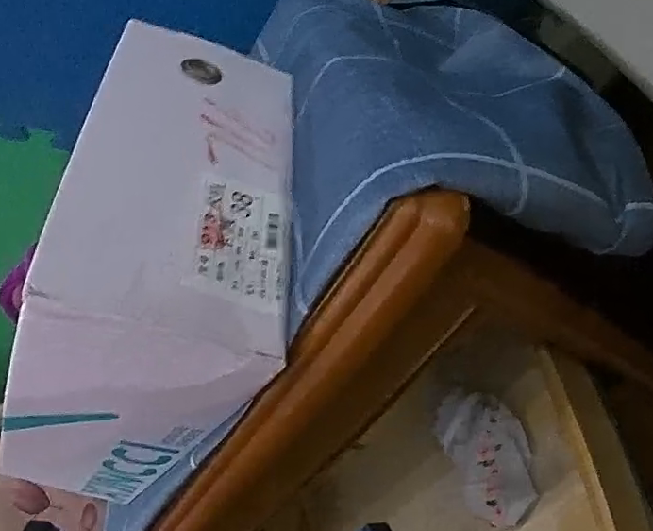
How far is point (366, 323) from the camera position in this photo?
225mm

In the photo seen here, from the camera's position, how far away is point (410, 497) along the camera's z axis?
0.47 m

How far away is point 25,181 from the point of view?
63.9cm

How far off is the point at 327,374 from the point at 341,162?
0.299ft

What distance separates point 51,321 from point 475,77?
29.5 centimetres

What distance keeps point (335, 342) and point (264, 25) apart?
0.42 m

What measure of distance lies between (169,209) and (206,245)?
0.080 ft

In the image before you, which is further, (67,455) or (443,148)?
(67,455)

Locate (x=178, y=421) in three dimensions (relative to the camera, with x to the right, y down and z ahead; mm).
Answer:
(-73, 78, 276)

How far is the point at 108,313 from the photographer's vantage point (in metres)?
0.21

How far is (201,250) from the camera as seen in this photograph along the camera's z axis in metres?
0.25

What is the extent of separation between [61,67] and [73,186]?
0.39 metres

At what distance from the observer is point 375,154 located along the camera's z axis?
0.749 ft

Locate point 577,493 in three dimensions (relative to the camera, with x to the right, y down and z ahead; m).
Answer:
(0.166, 0.133, 0.324)

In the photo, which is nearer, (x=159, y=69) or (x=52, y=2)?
(x=159, y=69)

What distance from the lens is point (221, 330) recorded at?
232mm

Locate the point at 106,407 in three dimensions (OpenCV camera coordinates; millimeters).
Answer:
(-107, 68, 262)

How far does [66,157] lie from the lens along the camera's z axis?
632mm

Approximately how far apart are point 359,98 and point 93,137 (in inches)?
4.99

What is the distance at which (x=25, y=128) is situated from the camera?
58.5cm

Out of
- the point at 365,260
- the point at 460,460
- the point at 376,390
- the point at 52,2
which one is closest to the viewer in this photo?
the point at 365,260

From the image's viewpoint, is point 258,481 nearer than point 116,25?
Yes

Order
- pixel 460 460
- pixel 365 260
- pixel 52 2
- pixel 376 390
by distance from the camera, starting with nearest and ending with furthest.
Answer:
pixel 365 260 → pixel 376 390 → pixel 460 460 → pixel 52 2
